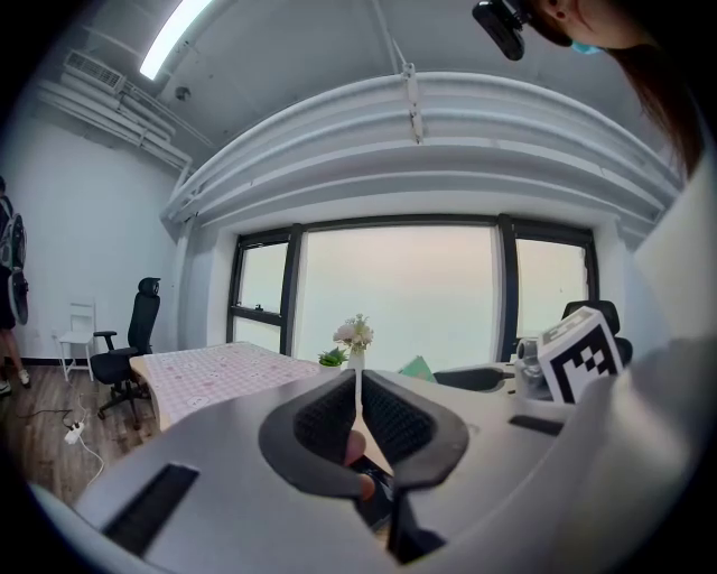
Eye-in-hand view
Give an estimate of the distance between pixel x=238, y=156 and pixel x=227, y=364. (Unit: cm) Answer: The distance of pixel x=238, y=156 from pixel x=227, y=364 is about 127.0 cm.
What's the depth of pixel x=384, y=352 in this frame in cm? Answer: The depth of pixel x=384, y=352 is 119.2 cm.
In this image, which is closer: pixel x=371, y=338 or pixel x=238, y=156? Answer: Of pixel x=371, y=338 and pixel x=238, y=156, the lower depth value goes to pixel x=371, y=338.
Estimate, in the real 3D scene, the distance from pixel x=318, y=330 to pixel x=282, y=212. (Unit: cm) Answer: The Euclidean distance from pixel x=318, y=330 to pixel x=282, y=212 measures 102.1 cm.
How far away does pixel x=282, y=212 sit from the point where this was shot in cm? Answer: The range from the camera to pixel x=282, y=212 is 124.0 cm.
